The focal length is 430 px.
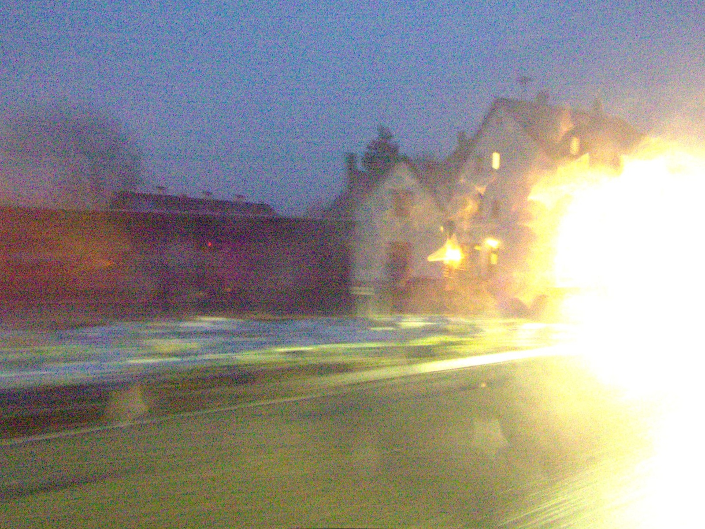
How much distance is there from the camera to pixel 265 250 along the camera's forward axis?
24.9 m

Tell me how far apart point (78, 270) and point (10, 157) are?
37.5ft

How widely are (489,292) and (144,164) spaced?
1016 inches

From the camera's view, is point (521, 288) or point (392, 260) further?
point (521, 288)

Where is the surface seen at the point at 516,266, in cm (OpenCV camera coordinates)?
(1257, 11, 3351)

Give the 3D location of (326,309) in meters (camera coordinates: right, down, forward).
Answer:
(-0.76, 1.28, 12.71)

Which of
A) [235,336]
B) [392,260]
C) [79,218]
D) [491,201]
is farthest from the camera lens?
[491,201]

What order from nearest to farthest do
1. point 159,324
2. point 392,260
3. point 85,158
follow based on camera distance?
point 159,324
point 392,260
point 85,158

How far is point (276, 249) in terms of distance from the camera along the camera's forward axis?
2498 centimetres

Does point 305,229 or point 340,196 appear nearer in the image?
point 305,229

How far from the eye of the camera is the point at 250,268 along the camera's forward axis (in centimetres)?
2460

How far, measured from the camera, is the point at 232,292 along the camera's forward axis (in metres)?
24.3

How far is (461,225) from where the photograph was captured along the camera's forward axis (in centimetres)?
4011

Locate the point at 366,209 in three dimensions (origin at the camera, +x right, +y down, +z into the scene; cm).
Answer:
(84, -321, 2622)

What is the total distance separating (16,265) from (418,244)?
75.0 feet

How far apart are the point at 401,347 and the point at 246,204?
37668 millimetres

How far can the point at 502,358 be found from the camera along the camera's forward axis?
7569mm

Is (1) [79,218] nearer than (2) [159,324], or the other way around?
(2) [159,324]

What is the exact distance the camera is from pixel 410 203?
27018mm

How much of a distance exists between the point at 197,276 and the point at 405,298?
41.0 feet

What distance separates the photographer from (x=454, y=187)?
41201mm

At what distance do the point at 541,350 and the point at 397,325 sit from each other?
366 cm

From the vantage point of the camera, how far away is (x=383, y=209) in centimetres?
2652
